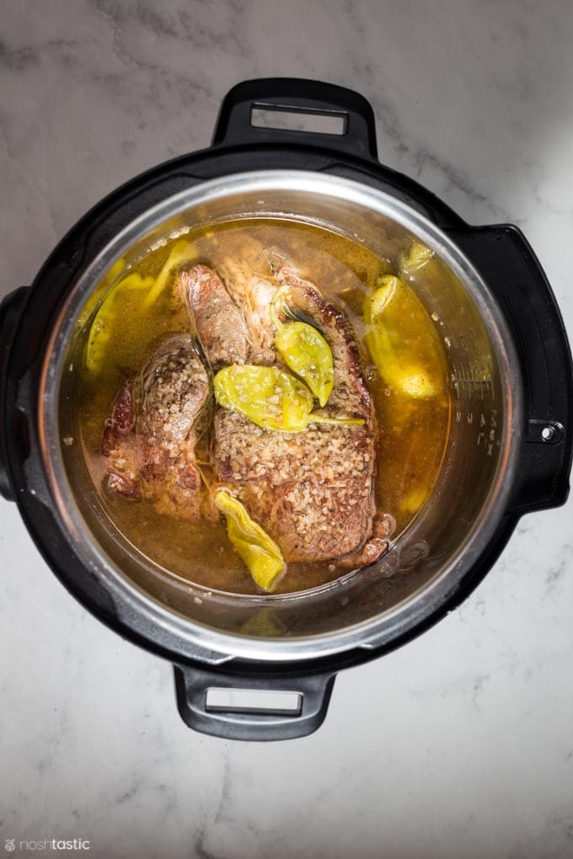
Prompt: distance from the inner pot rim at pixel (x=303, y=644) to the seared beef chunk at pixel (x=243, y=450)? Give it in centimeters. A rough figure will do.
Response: About 11 centimeters apart.

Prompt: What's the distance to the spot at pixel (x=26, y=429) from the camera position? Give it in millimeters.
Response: Estimated at 497 millimeters.

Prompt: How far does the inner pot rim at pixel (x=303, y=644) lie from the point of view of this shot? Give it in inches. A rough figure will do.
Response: It's about 20 inches away.

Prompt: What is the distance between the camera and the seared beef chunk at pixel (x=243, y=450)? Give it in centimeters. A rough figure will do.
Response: It's roughly 55 centimeters from the lens.

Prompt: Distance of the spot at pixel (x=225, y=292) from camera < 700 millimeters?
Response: Yep

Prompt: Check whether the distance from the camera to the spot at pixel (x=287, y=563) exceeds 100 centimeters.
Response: Nope

